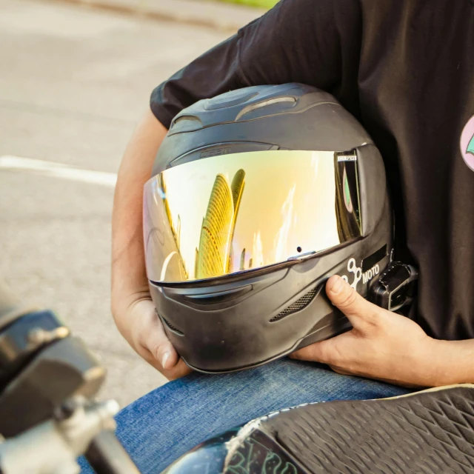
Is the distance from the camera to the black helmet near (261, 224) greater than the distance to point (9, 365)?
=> yep
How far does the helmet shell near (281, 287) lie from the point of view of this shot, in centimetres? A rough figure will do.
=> 95
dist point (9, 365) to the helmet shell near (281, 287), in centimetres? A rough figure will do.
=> 40
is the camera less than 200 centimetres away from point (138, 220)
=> yep
